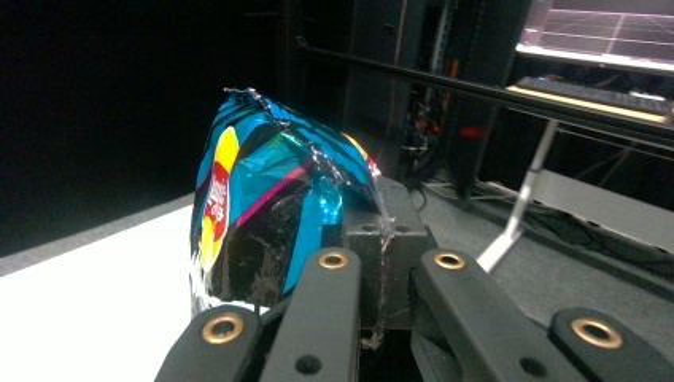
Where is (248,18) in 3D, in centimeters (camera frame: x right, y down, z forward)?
(-33.0, -64.8, 129.5)

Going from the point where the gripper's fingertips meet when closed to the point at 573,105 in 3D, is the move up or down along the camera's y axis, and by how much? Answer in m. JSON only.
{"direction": "up", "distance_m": 0.239}

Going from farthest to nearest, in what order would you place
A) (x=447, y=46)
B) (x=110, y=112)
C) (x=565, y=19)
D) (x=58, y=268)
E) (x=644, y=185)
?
(x=447, y=46) > (x=644, y=185) > (x=565, y=19) > (x=110, y=112) > (x=58, y=268)

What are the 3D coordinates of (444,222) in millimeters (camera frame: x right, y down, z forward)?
(546, 159, 1748)

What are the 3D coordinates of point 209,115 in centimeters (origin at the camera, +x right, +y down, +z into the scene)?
(-49.1, -29.0, 133.0)

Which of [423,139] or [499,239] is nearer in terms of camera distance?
[499,239]

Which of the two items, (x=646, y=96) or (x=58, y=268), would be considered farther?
(x=646, y=96)

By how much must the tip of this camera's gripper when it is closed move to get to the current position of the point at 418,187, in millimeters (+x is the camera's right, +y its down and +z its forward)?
(475, -27, 1918)

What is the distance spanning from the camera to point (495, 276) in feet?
4.762

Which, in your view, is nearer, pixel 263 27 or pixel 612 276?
pixel 263 27

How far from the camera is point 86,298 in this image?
45.2 centimetres

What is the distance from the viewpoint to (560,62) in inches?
50.27

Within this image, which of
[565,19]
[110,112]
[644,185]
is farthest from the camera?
[644,185]

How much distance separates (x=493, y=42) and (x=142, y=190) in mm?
1570

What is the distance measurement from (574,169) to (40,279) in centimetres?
182.1

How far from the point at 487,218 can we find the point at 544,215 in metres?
0.357

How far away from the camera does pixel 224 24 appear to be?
48.72 inches

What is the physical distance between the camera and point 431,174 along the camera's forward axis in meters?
2.106

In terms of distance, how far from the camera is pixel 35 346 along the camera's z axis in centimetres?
39.2

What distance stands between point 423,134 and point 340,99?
2.263 ft

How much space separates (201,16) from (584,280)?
5.995 feet

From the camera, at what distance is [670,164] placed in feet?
4.338

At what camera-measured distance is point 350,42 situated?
129.4 centimetres

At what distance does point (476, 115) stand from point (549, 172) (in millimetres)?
412

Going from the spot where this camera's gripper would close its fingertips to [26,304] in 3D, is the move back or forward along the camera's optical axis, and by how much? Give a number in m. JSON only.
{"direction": "forward", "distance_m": 0.307}

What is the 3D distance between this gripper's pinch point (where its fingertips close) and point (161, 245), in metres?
0.501

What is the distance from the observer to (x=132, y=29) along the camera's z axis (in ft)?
3.403
